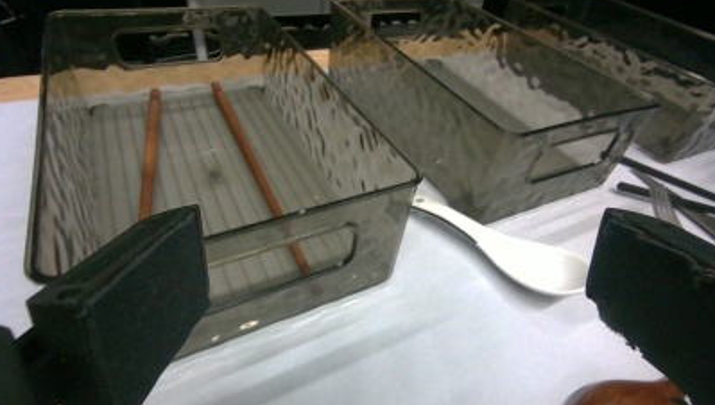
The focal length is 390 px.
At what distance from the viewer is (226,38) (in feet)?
1.13

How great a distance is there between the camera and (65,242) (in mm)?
162

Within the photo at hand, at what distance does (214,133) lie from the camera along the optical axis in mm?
319

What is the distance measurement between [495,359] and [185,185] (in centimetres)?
22.4

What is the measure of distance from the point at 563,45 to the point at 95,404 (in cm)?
49.6

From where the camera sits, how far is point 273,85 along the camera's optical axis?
1.158 feet

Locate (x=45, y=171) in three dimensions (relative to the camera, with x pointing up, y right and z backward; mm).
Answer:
(13, -132, -164)

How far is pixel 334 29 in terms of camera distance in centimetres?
38.8

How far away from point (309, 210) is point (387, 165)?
66mm

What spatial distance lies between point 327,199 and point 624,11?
0.49 meters

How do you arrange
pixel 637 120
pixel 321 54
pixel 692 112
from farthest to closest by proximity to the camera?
pixel 321 54, pixel 692 112, pixel 637 120

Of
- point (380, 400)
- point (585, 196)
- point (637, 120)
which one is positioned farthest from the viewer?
point (585, 196)

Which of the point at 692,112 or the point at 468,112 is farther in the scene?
the point at 692,112

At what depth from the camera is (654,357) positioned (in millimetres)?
70

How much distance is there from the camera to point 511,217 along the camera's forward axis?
0.932 ft

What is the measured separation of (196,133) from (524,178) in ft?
0.83

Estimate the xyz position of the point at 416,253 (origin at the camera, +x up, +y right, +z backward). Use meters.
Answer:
(-0.033, 0.038, -0.249)

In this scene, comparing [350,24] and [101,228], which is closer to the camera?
[101,228]

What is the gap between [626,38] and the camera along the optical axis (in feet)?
1.65

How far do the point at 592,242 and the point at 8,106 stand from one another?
1.540 ft

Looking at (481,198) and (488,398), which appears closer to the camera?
(488,398)

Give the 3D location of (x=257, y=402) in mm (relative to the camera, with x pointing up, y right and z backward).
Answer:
(-89, -45, -172)

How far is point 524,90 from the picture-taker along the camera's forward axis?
1.254ft
